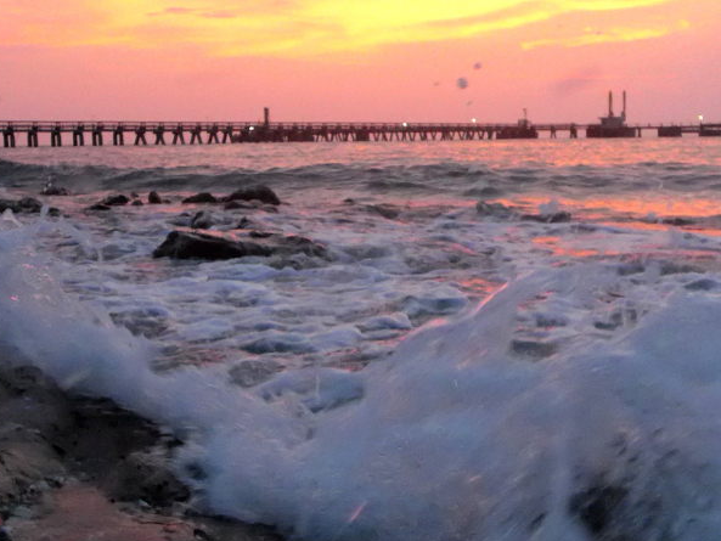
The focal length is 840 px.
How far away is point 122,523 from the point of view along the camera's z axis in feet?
7.81

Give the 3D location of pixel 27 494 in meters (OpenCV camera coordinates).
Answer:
(-0.97, 0.66, 2.50)

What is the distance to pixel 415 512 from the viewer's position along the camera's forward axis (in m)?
2.41

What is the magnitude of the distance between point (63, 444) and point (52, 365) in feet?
2.81

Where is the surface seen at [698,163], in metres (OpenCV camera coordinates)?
(9.81, -3.11, 23.92)

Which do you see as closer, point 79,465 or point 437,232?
point 79,465

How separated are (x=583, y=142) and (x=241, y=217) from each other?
5793cm

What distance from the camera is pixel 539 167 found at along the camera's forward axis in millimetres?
23711

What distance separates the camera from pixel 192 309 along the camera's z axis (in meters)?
5.30

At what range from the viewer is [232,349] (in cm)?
428

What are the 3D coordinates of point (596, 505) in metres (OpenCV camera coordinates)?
(0.64, 0.64, 2.23)

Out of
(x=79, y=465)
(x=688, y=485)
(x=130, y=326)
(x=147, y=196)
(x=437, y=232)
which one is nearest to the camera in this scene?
(x=688, y=485)

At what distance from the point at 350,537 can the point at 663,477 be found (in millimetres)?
891

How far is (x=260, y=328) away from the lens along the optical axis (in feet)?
15.6

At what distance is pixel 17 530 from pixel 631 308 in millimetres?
3755

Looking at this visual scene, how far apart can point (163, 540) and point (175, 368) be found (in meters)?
1.57

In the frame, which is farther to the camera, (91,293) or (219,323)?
(91,293)

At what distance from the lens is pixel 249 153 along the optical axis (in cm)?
4610

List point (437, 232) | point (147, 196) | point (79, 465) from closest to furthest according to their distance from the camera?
point (79, 465) → point (437, 232) → point (147, 196)

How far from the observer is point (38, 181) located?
24269 millimetres

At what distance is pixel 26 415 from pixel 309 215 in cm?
940

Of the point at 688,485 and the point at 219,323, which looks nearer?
the point at 688,485

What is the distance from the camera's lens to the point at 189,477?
274 cm
